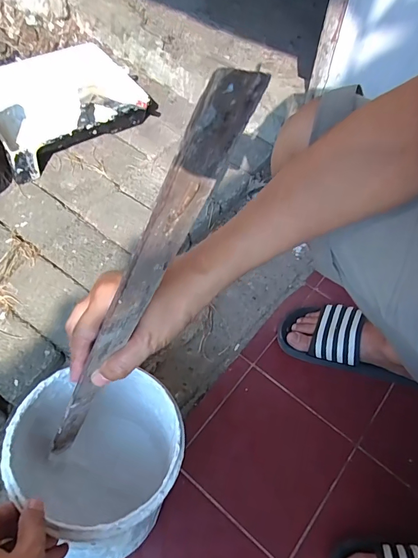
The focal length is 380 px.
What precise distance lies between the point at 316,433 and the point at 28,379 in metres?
0.47

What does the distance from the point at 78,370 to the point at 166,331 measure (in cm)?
8.4

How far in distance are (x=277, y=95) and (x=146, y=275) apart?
769mm

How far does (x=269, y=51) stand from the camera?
1013 millimetres

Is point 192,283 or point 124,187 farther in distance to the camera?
point 124,187

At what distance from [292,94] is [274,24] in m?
0.47

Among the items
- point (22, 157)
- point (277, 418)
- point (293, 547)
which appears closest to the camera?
point (293, 547)

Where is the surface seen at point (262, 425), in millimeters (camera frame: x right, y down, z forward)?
(87, 239, 626)

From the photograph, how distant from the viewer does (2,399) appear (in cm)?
61.6

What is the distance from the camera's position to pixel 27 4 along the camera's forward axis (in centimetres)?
122.5

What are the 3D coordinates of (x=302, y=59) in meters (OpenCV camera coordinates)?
(0.249, -0.584, 1.020)

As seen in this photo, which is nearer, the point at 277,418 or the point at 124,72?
the point at 277,418

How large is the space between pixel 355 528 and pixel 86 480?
0.39 meters

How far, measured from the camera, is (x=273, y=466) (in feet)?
1.96

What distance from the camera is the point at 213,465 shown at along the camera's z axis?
585 mm

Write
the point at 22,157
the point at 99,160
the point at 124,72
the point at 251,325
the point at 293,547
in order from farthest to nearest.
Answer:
1. the point at 124,72
2. the point at 99,160
3. the point at 22,157
4. the point at 251,325
5. the point at 293,547

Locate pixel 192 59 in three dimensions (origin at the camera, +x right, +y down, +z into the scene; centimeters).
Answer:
(-4.2, -55.6, 97.2)

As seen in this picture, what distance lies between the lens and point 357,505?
0.57m

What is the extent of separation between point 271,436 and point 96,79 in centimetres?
96.9

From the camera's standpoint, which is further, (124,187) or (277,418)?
(124,187)

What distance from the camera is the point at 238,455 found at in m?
0.60

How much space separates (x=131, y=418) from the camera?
1.872ft

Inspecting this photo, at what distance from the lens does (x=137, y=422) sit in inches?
22.39
